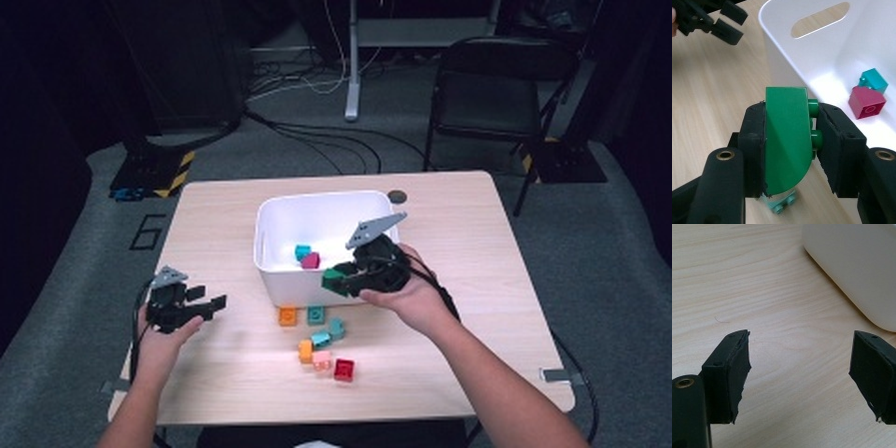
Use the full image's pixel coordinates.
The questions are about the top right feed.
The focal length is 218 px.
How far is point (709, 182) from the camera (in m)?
0.057
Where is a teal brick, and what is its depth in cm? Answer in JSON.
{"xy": [874, 79], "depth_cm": 28.0}
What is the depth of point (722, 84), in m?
0.347
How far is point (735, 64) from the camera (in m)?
0.371
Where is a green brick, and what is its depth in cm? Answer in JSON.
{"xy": [787, 138], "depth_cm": 9.3}
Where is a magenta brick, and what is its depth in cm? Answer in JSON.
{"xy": [866, 102], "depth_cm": 26.6}
